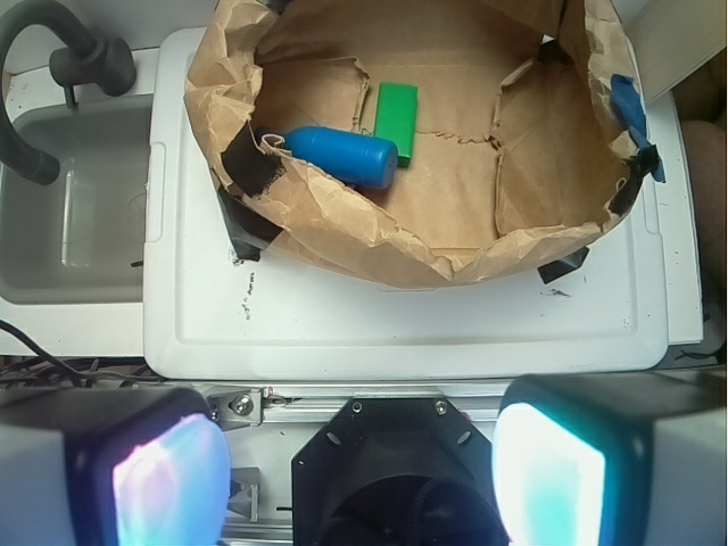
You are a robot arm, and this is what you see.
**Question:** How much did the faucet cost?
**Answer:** The photo can't show what the faucet cost.

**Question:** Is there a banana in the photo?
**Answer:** No, there isn't.

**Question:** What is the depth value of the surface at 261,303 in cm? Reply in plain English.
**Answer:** The distance between the lens and the surface at 261,303 is 29.2 cm.

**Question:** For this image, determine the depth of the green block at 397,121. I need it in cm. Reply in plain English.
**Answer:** In camera coordinates, the green block at 397,121 has a depth of 28.1 cm.

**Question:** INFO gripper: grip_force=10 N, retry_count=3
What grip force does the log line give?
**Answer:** 10 N

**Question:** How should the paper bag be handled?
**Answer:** Gently, so the paper doesn't tear.

